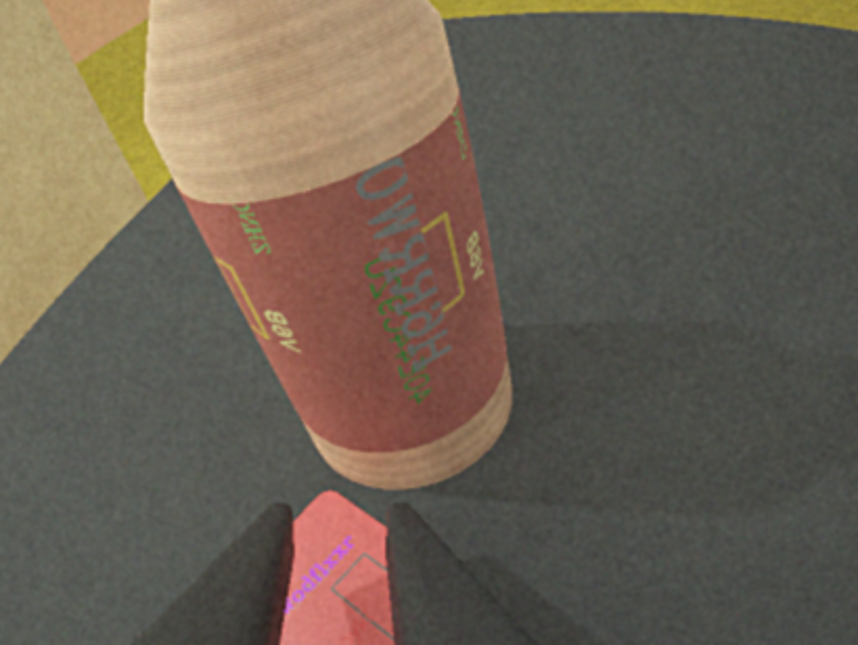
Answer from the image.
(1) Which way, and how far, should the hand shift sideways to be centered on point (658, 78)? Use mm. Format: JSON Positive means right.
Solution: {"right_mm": 147}
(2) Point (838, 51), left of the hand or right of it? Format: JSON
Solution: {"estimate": "right"}
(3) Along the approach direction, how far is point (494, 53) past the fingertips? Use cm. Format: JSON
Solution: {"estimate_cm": 23.5}
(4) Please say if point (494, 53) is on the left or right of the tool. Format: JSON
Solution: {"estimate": "right"}
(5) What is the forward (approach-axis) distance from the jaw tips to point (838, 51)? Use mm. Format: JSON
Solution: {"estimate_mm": 159}
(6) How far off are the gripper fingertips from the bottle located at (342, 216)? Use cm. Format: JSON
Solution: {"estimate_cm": 6.2}
